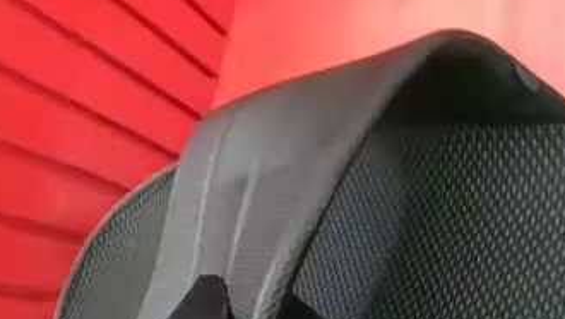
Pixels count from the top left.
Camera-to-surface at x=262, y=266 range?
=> 8.5 cm
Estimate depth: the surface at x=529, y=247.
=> 13.4 cm
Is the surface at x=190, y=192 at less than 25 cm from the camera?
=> yes
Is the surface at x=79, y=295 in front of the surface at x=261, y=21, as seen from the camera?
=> yes
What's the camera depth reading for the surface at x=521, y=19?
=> 31.2 cm
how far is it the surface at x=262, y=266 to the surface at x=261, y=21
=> 31.7 cm
